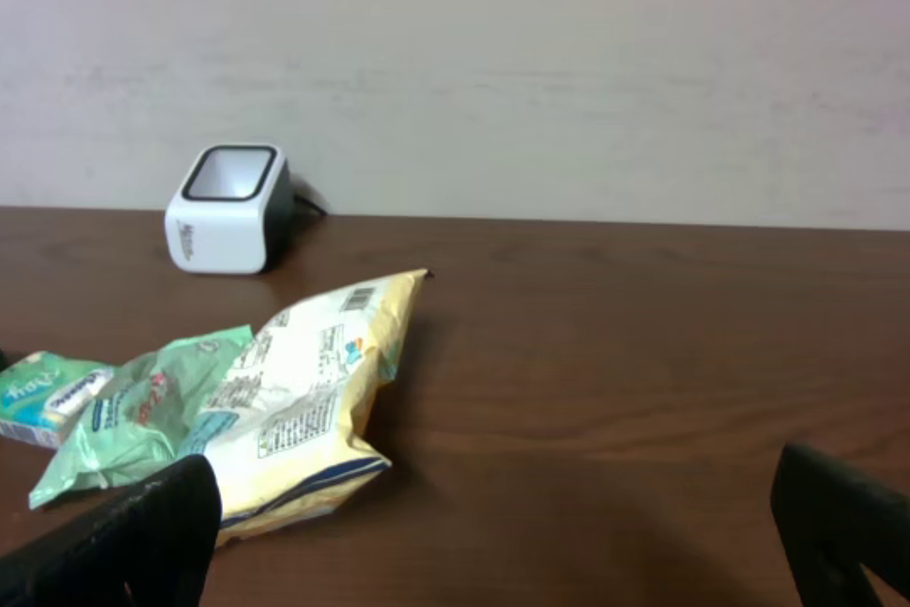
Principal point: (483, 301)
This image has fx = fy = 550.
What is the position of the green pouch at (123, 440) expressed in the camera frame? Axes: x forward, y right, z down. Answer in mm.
(275, -182, 71)

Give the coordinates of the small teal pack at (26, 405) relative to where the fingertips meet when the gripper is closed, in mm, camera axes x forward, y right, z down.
(212, -259, 24)

